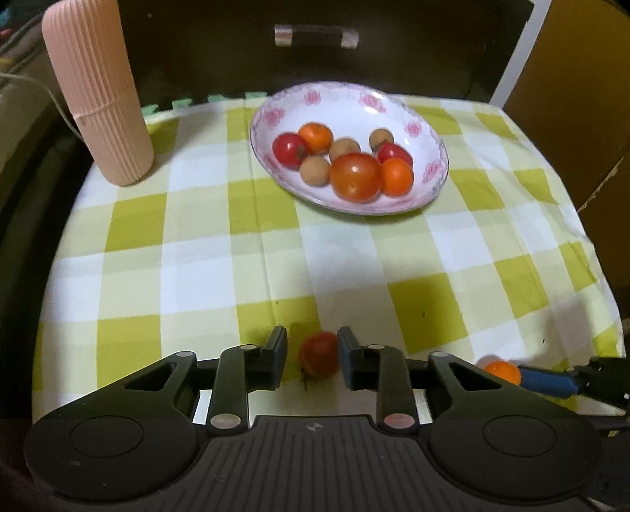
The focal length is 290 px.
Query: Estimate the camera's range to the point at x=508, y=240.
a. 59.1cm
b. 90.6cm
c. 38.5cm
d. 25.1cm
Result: d
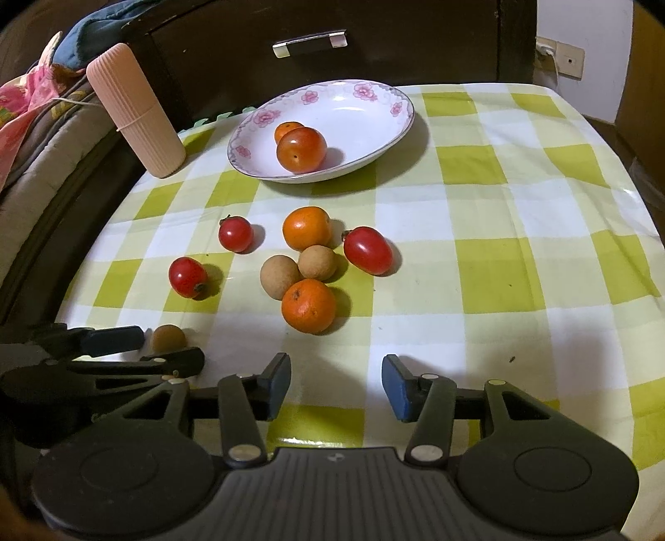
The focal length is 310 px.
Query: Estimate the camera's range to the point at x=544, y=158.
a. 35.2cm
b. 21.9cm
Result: b
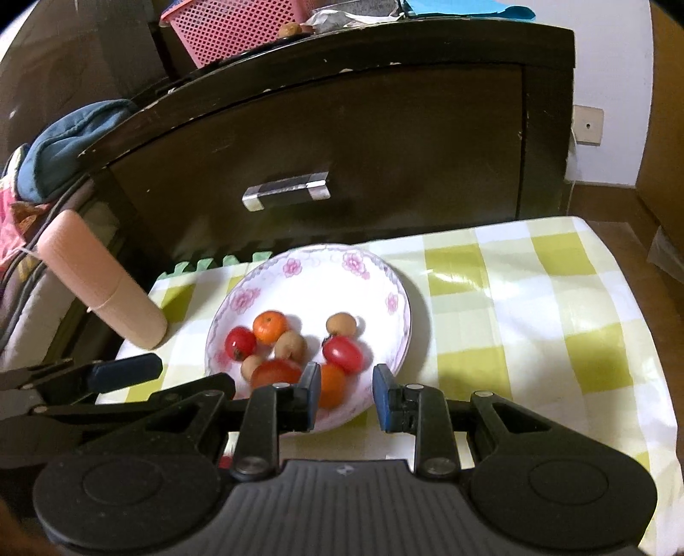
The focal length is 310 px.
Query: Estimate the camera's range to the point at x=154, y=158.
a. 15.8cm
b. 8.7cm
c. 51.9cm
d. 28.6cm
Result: d
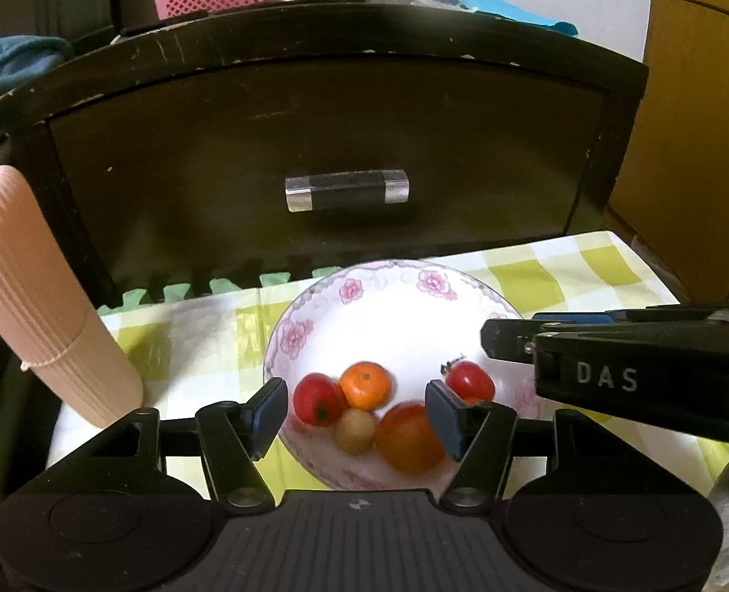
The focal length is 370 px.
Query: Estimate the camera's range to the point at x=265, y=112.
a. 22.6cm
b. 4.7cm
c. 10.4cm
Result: a
